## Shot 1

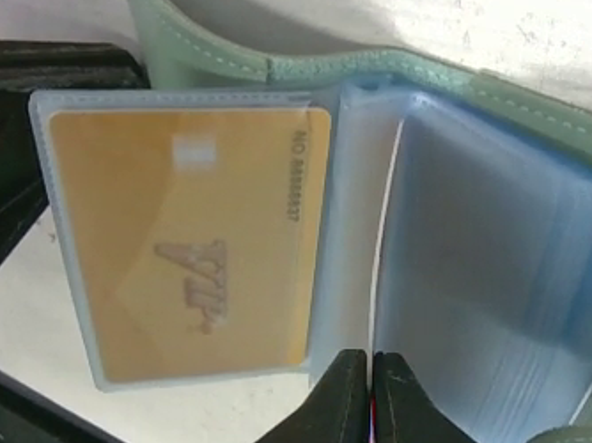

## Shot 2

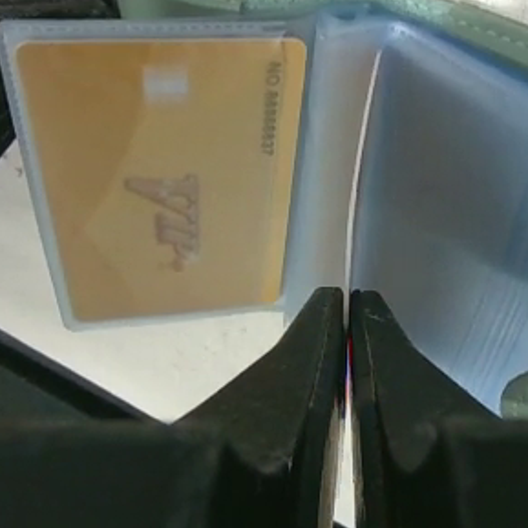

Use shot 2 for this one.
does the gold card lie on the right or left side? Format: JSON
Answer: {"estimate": "left"}
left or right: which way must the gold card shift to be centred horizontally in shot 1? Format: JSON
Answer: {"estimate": "right"}
